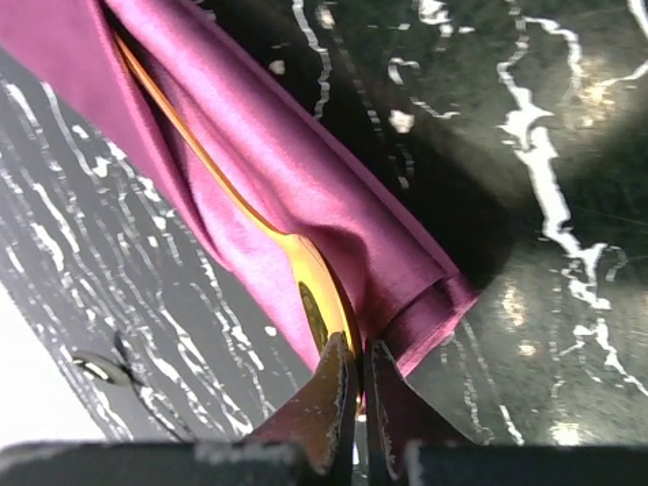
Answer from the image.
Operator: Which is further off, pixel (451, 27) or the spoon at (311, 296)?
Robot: spoon at (311, 296)
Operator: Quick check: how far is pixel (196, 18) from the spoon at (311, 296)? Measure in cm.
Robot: 9.7
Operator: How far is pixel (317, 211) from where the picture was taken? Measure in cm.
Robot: 15.9
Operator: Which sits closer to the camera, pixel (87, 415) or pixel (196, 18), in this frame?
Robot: pixel (196, 18)
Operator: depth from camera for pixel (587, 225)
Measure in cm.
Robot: 12.6
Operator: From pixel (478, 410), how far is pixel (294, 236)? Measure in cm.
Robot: 9.1
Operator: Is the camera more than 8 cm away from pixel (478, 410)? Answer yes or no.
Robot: yes
